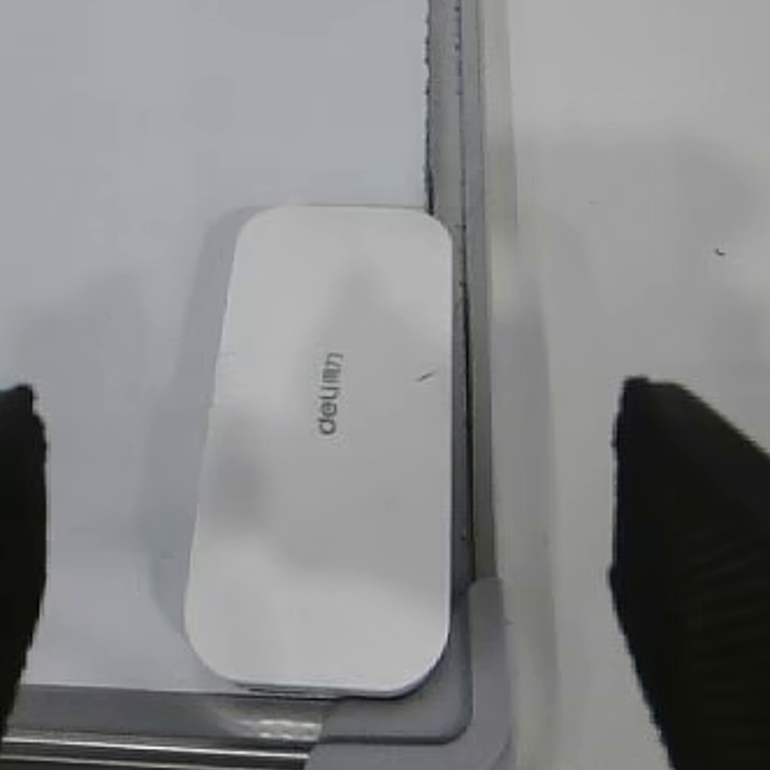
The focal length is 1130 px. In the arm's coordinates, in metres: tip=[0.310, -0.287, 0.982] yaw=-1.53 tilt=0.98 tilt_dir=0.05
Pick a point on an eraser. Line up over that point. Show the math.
Eraser: at (323, 453)
Where the gripper would land: (322, 716)
Gap right in the image ≈ 0.001 m
Gap up in the image ≈ 0.056 m
Image right, in the arm's axes = (cos(yaw), sin(yaw)) = (cos(-1.53), sin(-1.53)) = (0.041, -0.999)
Image up, in the arm's axes = (-sin(yaw), cos(yaw)) = (0.999, 0.041)
Move = gap right × image right + gap up × image up = 0.001 × (0.041, -0.999) + 0.056 × (0.999, 0.041) = (0.056, 0.001) m
Target = tip + move = (0.310, -0.287) + (0.056, 0.001) = (0.366, -0.286) m
Distance to move = √(0.056² + 0.001²) = 0.056 m
Lined up already (within 0.02 m)? 0.056 ≥ 0.02, so no
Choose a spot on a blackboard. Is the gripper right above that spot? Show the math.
Blackboard: at (446, 54)
Where the gripper would land: (322, 716)
Gap right in the image ≈ 0.048 m
Gap up in the image ≈ 0.217 m
Image right, in the arm's axes = (cos(yaw), sin(yaw)) = (cos(-1.53), sin(-1.53)) = (0.041, -0.999)
Image up, in the arm's axes = (-sin(yaw), cos(yaw)) = (0.999, 0.041)
Move = gap right × image right + gap up × image up = 0.048 × (0.041, -0.999) + 0.217 × (0.999, 0.041) = (0.219, -0.039) m
Target = tip + move = (0.310, -0.287) + (0.219, -0.039) = (0.529, -0.326) m
Distance to move = √(0.219² + (-0.039)²) = 0.222 m
Lined up (within 0.02 m)? 0.222 ≥ 0.02, so no
